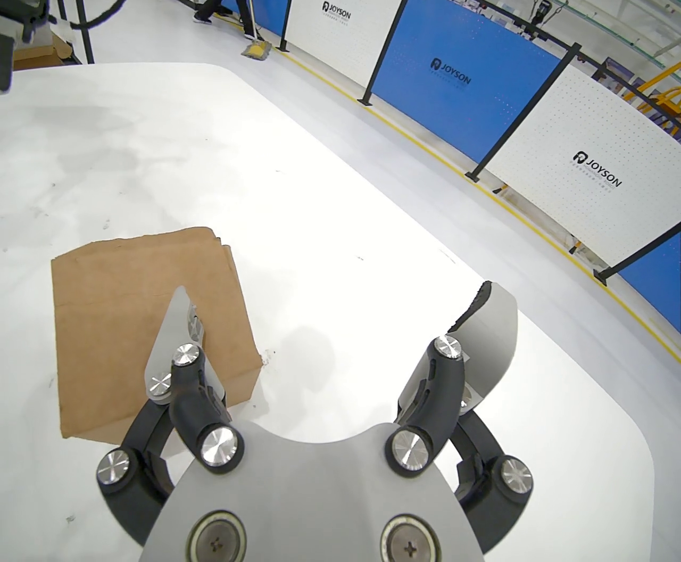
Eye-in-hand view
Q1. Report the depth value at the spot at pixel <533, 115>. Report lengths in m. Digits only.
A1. 1.858

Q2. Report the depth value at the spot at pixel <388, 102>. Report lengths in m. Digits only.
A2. 2.468

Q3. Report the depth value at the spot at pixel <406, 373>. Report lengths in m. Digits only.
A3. 0.237

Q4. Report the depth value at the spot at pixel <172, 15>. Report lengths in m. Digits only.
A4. 2.436

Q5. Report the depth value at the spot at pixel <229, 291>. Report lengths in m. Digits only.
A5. 0.138

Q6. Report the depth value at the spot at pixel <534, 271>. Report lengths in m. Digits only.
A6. 1.726

